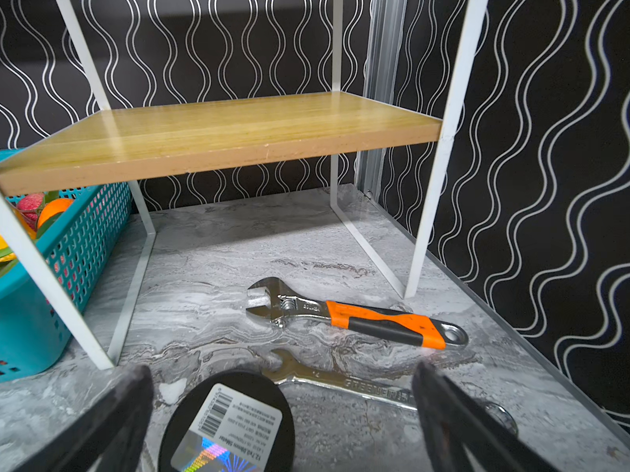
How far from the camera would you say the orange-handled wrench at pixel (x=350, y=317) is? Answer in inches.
9.8in
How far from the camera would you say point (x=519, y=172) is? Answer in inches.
11.3in
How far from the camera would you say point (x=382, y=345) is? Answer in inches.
9.6in
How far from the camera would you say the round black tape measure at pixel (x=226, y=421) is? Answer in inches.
6.6in
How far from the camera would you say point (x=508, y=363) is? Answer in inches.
9.3in
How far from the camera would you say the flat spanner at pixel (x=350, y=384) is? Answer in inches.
8.4in
